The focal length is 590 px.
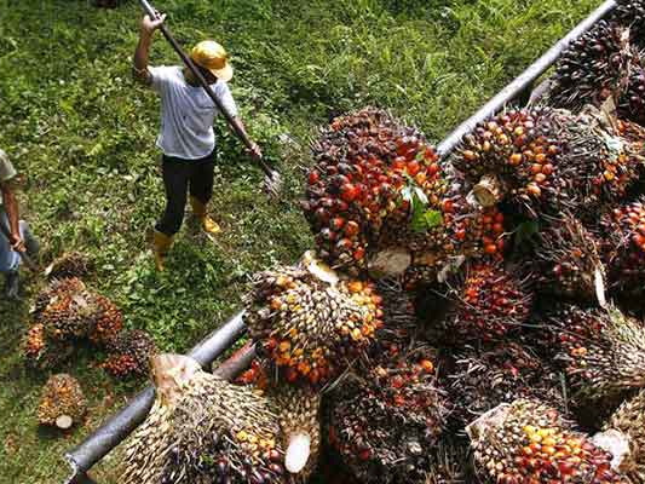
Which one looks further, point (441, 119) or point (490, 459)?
point (441, 119)

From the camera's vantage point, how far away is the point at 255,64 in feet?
22.2

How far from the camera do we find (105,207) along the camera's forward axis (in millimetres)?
5316

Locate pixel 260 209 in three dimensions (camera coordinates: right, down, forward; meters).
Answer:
(-0.58, -0.30, 5.48)

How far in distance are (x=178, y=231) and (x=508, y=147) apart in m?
3.58

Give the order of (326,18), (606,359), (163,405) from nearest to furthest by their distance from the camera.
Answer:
(163,405) < (606,359) < (326,18)

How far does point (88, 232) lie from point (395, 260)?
387 centimetres

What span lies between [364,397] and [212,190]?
3.75 metres

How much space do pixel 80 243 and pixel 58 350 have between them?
108 centimetres

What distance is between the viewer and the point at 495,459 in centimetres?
182

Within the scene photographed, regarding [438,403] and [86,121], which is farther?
[86,121]

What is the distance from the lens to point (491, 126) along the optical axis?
2.34m

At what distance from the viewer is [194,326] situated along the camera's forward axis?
4.63m

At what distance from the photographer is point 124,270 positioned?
494 cm

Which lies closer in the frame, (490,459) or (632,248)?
(490,459)

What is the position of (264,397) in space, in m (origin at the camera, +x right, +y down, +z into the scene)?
(-0.18, 0.49, 1.86)

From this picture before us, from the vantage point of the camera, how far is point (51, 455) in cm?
392

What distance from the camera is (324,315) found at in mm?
1755

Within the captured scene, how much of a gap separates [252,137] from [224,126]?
11.9 inches

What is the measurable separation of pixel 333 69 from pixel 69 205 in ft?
10.3

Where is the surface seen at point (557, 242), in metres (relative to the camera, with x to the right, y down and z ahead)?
(0.90, 0.00, 2.33)

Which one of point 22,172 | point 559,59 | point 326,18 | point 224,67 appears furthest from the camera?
point 326,18

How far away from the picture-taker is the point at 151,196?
5439 mm
